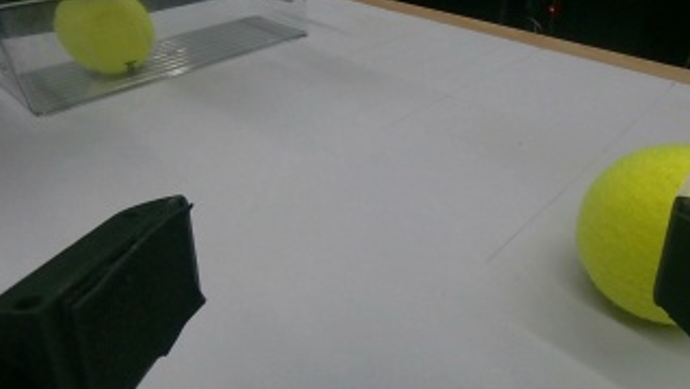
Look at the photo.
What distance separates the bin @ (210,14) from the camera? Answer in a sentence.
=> The bin @ (210,14) has a depth from the camera of 39.4 cm.
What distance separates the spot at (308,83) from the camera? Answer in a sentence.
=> The spot at (308,83) has a depth from the camera of 37.5 cm.
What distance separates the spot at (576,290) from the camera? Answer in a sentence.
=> The spot at (576,290) has a depth from the camera of 18.6 cm.
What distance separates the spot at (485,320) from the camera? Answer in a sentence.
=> The spot at (485,320) has a depth from the camera of 17.7 cm.
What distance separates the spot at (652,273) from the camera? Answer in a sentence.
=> The spot at (652,273) has a depth from the camera of 14.3 cm.
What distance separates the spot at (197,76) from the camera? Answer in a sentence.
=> The spot at (197,76) has a depth from the camera of 39.2 cm.
